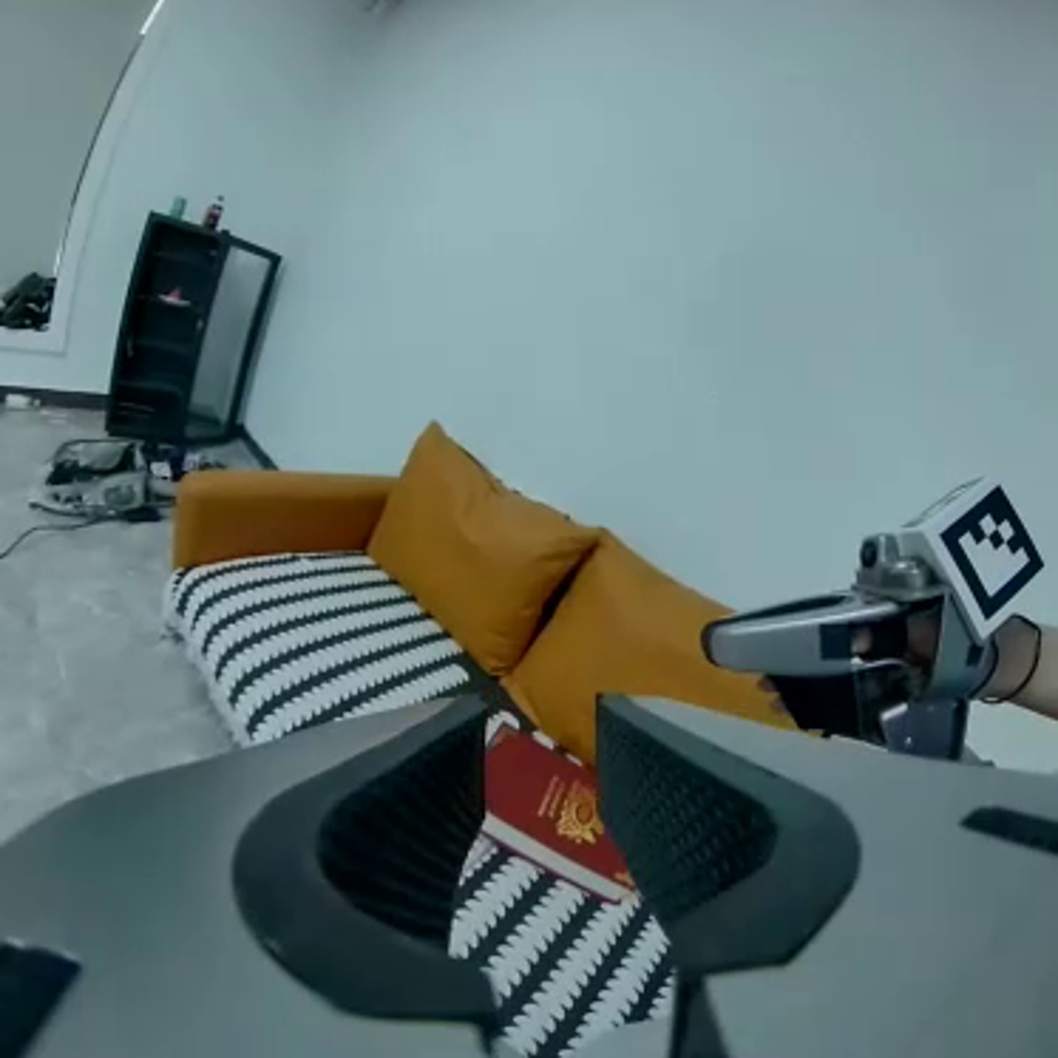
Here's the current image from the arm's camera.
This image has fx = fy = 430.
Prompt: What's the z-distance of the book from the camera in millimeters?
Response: 520

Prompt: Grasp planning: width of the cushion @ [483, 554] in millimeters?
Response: 299

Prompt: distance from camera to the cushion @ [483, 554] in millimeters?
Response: 788

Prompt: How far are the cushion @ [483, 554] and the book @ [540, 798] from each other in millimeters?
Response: 423

